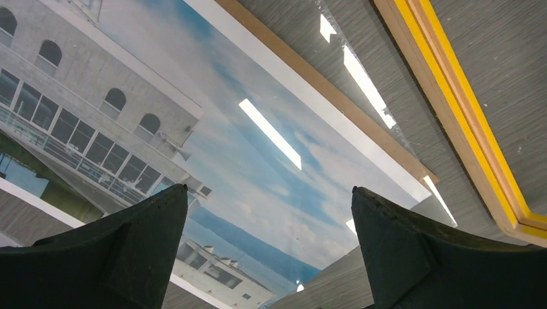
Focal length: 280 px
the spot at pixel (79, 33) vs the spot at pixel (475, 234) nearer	spot at pixel (79, 33)
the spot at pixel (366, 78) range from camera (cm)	22.1
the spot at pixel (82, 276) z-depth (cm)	6.8
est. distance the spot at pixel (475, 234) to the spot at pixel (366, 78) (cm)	20.6
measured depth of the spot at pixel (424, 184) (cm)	26.0
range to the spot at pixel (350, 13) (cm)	20.1
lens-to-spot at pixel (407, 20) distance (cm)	19.7
